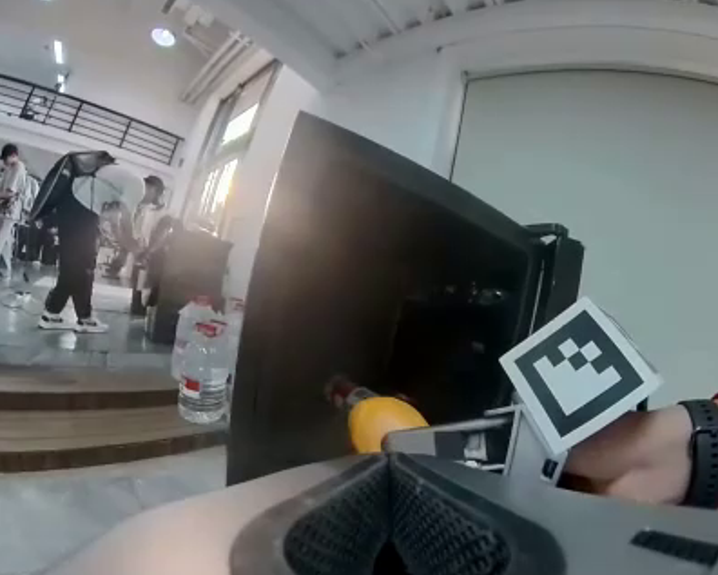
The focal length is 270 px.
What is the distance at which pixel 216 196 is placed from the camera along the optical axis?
4210 mm

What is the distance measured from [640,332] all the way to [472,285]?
1253 mm

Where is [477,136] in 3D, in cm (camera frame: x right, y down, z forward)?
(76.8, -102.9, 164.5)

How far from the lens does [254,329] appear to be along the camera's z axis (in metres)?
0.229

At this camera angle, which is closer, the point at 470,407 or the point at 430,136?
the point at 470,407

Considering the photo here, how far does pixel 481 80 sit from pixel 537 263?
2.099 m

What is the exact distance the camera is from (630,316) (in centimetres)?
95.8

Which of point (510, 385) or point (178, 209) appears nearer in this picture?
point (510, 385)

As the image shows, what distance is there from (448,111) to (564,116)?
74.3 centimetres

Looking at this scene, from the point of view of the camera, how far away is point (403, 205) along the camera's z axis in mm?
314

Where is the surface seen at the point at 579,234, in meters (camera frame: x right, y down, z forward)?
(1.139, -0.308, 1.181)

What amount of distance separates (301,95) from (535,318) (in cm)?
328.2

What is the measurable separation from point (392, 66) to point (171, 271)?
238.3 centimetres

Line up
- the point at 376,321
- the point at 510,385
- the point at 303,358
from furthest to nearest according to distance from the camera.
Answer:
the point at 376,321, the point at 303,358, the point at 510,385

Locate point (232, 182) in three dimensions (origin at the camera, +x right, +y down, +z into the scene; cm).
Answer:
(-189.2, -159.7, 392.2)

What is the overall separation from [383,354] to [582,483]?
1.781 ft

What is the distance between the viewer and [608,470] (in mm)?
93

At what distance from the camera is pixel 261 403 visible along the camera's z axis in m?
0.232

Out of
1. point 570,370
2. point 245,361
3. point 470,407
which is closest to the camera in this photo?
point 570,370

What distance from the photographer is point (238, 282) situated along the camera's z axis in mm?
2725

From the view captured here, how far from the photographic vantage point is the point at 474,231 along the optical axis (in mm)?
349

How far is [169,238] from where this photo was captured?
1.940 m

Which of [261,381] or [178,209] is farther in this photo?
[178,209]
